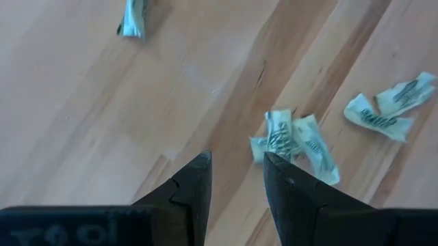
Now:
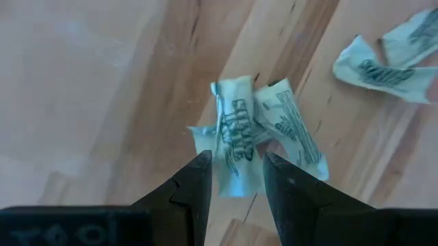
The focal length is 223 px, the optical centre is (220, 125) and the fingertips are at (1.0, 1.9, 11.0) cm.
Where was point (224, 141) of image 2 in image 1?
[272, 148]
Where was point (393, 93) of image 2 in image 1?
[383, 133]
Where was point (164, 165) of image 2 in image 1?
[230, 160]
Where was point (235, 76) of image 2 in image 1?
[281, 109]
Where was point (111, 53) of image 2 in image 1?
[210, 86]
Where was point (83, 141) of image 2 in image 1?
[183, 137]
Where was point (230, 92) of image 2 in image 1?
[277, 118]
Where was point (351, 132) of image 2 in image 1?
[354, 156]
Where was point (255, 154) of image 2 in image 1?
[292, 160]
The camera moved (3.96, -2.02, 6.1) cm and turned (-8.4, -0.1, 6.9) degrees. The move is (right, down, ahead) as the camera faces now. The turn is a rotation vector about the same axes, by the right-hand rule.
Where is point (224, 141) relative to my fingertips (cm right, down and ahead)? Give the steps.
Same point in image 1: (272, 148)
Lens distortion: small
Corrected for the turn = (272, 148) rotated by (8.4, 0.1, -6.9) degrees = (273, 109)
Disparity in x = 273 − 224 = 49 px
Pixels from centre = 273 − 220 = 53 px
Depth = (focal length × move right − pixels from centre × move ahead) / disparity = (223 × 3.96 − 53 × 6.1) / 49 = (883.08 − 323.3) / 49 = 559.78 / 49 = 11.4 cm
Right of the camera = (x − centre x) × depth / focal length = (224 − 220) × 11.4 / 223 = 0.2 cm
Down from the camera = (y − centre y) × depth / focal length = (141 − 125) × 11.4 / 223 = 0.8 cm
From the fingertips = (right, down, depth) − fingertips = (0.2, 0.8, 11.4) − (1.0, 1.9, 11.0) = (-0.8, -1.1, 0.4) cm
Would the fingertips close on that exact spot? maybe
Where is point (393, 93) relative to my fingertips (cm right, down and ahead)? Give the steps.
Same point in image 1: (383, 133)
Lens distortion: small
Corrected for the turn = (383, 133) rotated by (8.4, 0.1, -6.9) degrees = (383, 80)
Disparity in y = 80 − 93 = -13 px
Pixels from centre = 80 − 125 = -45 px
Depth = (focal length × move down − pixels from centre × move ahead) / disparity = (223 × (-2.02) − (-45) × 6.1) / (-13) = (-450.46 − (-274.5)) / (-13) = -175.96 / (-13) = 13.5 cm
Right of the camera = (x − centre x) × depth / focal length = (393 − 220) × 13.5 / 223 = 10.5 cm
Down from the camera = (y − centre y) × depth / focal length = (93 − 125) × 13.5 / 223 = -1.9 cm
From the fingertips = (right, down, depth) − fingertips = (10.5, -1.9, 13.5) − (1.0, 1.9, 11.0) = (9.5, -3.8, 2.5) cm
Would the fingertips close on that exact spot? no
